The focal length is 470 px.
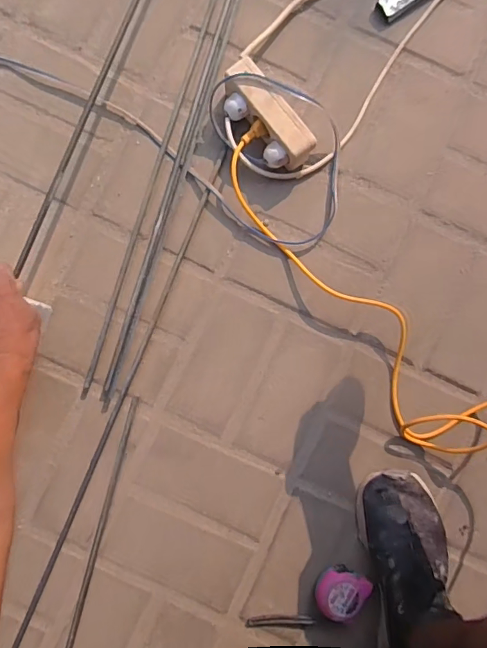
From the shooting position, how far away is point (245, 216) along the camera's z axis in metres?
0.677

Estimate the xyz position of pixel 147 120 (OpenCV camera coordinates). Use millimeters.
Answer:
(-140, -297, 682)

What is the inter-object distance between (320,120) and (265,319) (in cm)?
30.0

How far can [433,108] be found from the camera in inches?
27.78

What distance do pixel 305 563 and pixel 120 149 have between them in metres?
0.648

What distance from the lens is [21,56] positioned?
0.682 meters

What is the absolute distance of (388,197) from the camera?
0.692 meters

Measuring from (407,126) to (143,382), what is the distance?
21.47 inches

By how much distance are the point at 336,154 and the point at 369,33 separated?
203 mm

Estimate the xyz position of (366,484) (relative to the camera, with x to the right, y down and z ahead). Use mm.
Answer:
(173, 225, 660)

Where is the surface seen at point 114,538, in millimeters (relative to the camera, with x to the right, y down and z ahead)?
(-180, 298, 651)

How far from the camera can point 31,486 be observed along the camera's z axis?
2.153 feet

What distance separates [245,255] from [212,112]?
206 millimetres

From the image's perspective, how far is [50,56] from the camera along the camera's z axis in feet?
2.247

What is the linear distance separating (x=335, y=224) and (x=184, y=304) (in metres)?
0.247

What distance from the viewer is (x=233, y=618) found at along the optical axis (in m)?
0.656

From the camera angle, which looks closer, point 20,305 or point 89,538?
point 20,305

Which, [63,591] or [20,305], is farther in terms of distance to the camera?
[63,591]

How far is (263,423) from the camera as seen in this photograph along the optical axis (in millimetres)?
675

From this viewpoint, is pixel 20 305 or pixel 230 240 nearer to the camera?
pixel 20 305

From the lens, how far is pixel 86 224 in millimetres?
676
